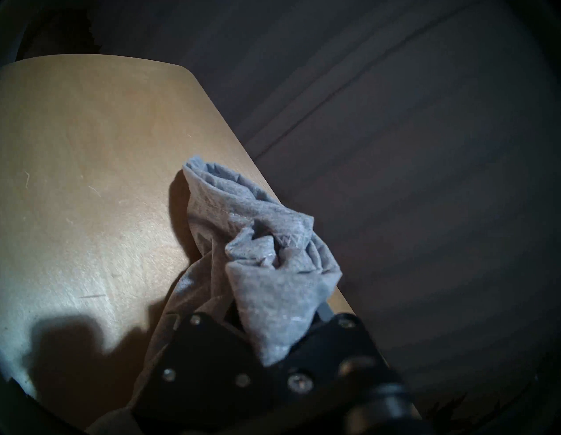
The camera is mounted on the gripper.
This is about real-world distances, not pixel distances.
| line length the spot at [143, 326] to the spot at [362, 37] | 84 centimetres |
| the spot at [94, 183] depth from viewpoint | 13 centimetres |
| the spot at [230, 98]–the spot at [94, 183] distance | 81 centimetres |
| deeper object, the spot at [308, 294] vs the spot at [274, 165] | The spot at [274, 165] |
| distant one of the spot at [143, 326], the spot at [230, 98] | The spot at [230, 98] |
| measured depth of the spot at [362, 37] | 57 centimetres |
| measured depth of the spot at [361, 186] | 75 centimetres |
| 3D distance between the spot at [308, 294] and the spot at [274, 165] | 80 centimetres |
